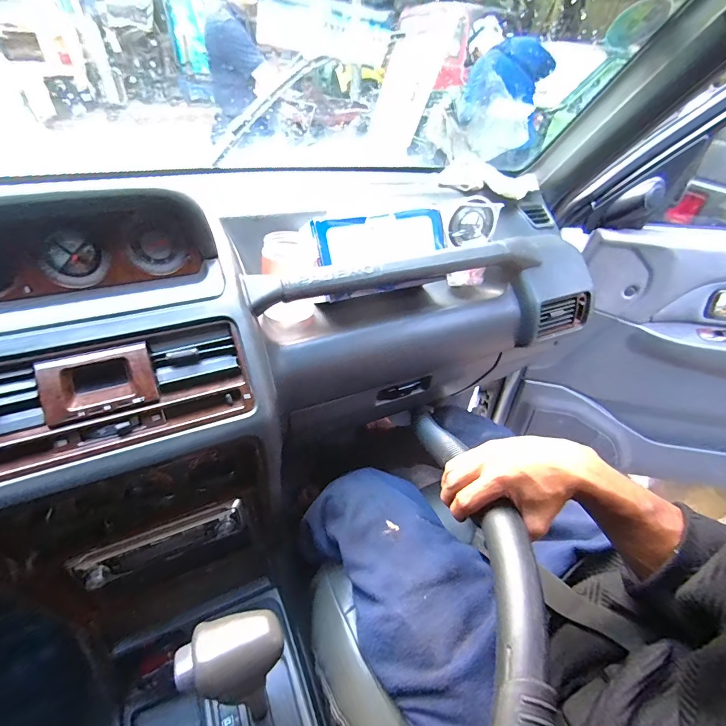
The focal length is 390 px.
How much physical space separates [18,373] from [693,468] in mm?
1460

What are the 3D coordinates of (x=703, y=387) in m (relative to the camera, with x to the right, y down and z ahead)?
(0.810, 0.059, 0.918)

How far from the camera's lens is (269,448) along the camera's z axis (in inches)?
16.26

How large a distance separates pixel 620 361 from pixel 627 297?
8.12 inches

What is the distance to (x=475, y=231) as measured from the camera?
581mm

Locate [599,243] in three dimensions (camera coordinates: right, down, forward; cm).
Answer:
(46.4, -23.3, 75.4)

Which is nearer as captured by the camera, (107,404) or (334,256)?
(107,404)

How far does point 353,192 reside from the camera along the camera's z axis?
0.690 meters

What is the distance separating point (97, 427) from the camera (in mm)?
350

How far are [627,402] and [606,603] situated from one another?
30.73 inches

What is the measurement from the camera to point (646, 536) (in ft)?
1.066

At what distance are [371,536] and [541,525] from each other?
8.62 inches

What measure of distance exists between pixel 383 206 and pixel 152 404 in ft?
1.644

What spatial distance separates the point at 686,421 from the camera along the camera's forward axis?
1016 mm

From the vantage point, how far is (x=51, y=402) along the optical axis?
0.340 m

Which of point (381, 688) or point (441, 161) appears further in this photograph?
point (441, 161)

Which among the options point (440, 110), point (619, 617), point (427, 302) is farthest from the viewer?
point (440, 110)

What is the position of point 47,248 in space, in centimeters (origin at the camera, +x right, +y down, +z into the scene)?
(-30.9, -11.2, 37.7)

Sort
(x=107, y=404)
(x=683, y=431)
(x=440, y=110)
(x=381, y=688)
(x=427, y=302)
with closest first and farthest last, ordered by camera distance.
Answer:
(x=107, y=404) < (x=381, y=688) < (x=427, y=302) < (x=440, y=110) < (x=683, y=431)

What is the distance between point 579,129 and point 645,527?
0.592 m

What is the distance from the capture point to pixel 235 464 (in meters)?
0.446

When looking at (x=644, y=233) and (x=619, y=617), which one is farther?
(x=644, y=233)

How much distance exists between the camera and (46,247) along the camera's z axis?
0.377 m
